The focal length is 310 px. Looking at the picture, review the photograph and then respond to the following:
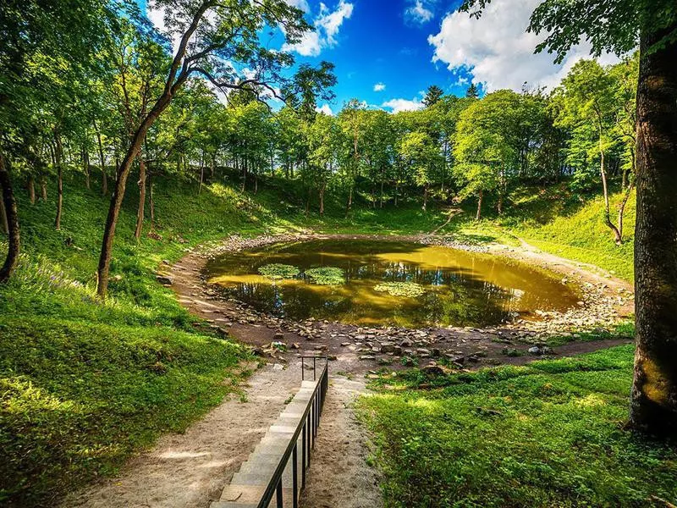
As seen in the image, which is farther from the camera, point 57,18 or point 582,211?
point 582,211

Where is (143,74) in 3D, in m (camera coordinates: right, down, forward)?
(-9.67, -8.92, 15.44)

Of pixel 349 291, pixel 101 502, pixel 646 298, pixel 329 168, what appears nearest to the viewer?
pixel 101 502

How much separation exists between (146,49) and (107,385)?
11887 mm

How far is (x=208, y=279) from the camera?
21000 millimetres

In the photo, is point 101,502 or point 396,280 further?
point 396,280

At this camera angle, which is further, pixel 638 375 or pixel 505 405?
pixel 505 405

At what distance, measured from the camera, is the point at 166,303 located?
14.5 meters

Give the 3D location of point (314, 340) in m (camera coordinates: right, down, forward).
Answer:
(-1.03, 3.71, 13.33)

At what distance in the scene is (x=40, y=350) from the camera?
20.8 feet

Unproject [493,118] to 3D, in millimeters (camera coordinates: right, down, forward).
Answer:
(23056, -20040, 46219)

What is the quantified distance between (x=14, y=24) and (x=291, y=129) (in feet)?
131

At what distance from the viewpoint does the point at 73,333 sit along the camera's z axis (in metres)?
7.37

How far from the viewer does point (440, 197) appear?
5322 cm

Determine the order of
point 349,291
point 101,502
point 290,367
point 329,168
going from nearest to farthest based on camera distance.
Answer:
point 101,502 < point 290,367 < point 349,291 < point 329,168

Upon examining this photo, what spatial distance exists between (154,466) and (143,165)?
21199mm

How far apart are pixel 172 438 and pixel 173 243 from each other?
2463 cm

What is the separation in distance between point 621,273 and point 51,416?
31.1 metres

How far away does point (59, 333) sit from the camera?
7141mm

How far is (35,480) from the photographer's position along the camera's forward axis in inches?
149

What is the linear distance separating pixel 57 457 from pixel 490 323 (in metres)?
16.4

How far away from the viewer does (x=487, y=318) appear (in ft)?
54.2

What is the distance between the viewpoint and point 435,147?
50.1m
